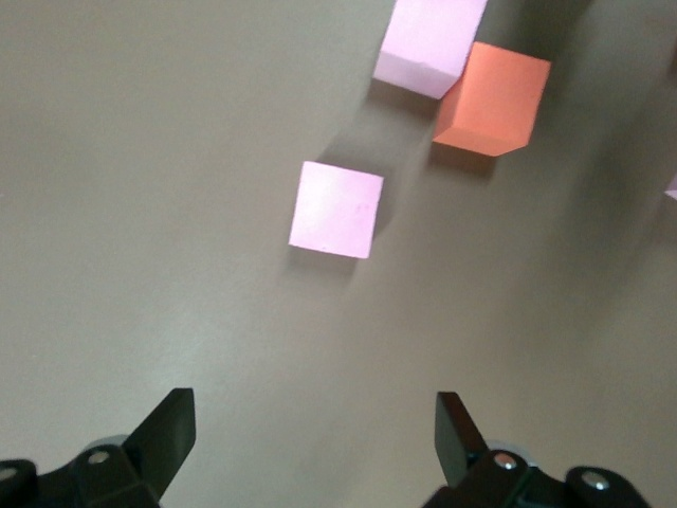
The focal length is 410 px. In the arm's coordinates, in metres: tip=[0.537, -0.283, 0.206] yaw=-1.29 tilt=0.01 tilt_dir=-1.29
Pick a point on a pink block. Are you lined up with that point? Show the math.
Pink block: pixel (336, 200)
Spot straight below the gripper: (327, 306)
Gap right in the picture ≈ 0.011 m
Gap up in the picture ≈ 0.093 m
Picture right, in the arm's axes = (cos(yaw), sin(yaw)) = (cos(-1.29), sin(-1.29)) = (0.277, -0.961)
Picture up, in the arm's axes = (-sin(yaw), cos(yaw)) = (0.961, 0.277)
Move = gap right * picture right + gap up * picture up = 0.011 * (0.277, -0.961) + 0.093 * (0.961, 0.277) = (0.092, 0.015) m
Target = tip + move = (0.537, -0.283) + (0.092, 0.015) = (0.629, -0.268) m
Length of the move = sqrt(0.092^2 + 0.015^2) = 0.093 m
Lined up (within 0.02 m)? 0.093 >= 0.02, so no
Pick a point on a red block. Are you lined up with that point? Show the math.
Red block: pixel (488, 111)
Spot straight below the gripper: (327, 306)
Gap right in the picture ≈ 0.124 m
Gap up in the picture ≈ 0.156 m
Picture right, in the arm's axes = (cos(yaw), sin(yaw)) = (cos(-1.29), sin(-1.29)) = (0.277, -0.961)
Picture up, in the arm's axes = (-sin(yaw), cos(yaw)) = (0.961, 0.277)
Move = gap right * picture right + gap up * picture up = 0.124 * (0.277, -0.961) + 0.156 * (0.961, 0.277) = (0.184, -0.076) m
Target = tip + move = (0.537, -0.283) + (0.184, -0.076) = (0.721, -0.359) m
Length of the move = sqrt(0.184^2 + (-0.076)^2) = 0.199 m
Lined up (within 0.02 m)? 0.199 >= 0.02, so no
